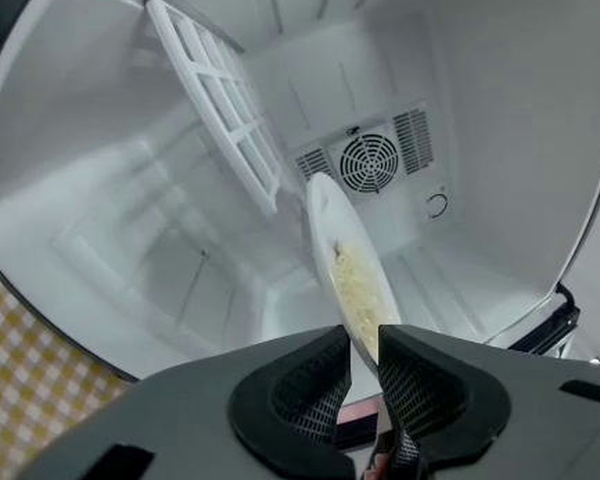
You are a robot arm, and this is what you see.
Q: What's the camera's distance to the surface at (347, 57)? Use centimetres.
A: 18.1 cm
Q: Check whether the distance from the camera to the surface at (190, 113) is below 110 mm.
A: no
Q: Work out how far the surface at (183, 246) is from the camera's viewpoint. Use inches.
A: 10.3 in
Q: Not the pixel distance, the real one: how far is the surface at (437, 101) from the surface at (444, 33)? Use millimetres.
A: 88 mm
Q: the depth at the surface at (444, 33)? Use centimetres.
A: 13.3 cm
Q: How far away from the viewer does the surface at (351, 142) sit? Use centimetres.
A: 23.8 cm
